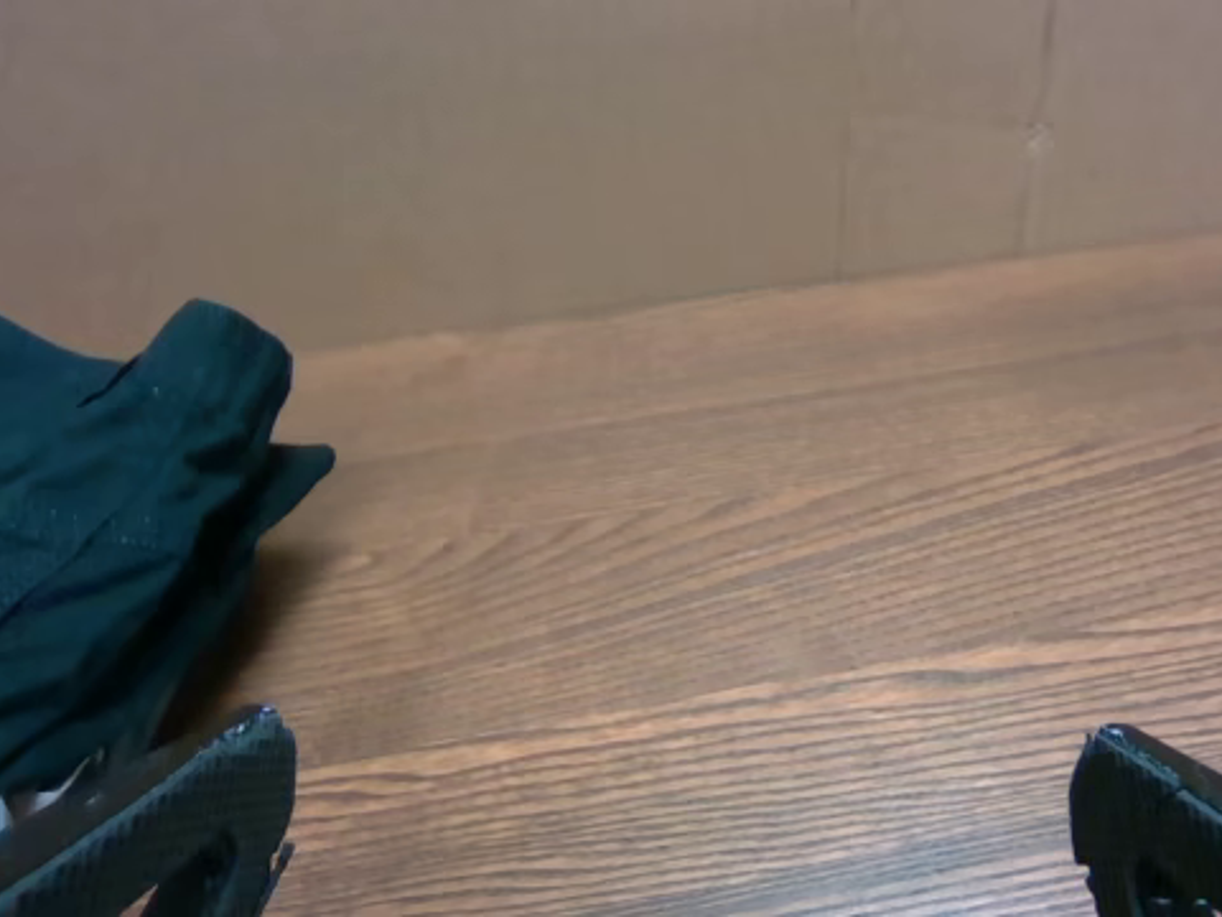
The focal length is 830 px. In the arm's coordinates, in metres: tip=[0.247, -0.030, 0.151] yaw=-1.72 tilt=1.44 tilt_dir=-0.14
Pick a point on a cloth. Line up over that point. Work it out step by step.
Cloth: at (85, 482)
Spot straight below the gripper: below the picture
Offset right in the picture: about -0.195 m
Offset up in the picture: about 0.151 m
Picture right, in the arm's axes = (cos(yaw), sin(yaw)) = (cos(-1.72), sin(-1.72)) = (-0.149, -0.989)
Picture up, in the arm's axes = (-sin(yaw), cos(yaw)) = (0.989, -0.149)
Move = offset right * picture right + offset up * picture up = -0.195 * (-0.149, -0.989) + 0.151 * (0.989, -0.149) = (0.178, 0.170) m
Goal = tip + move = (0.247, -0.030) + (0.178, 0.170) = (0.425, 0.140) m
Distance to move = sqrt(0.178^2 + 0.170^2) = 0.246 m
Lined up before the move (within 0.02 m)? 0.246 >= 0.02, so no
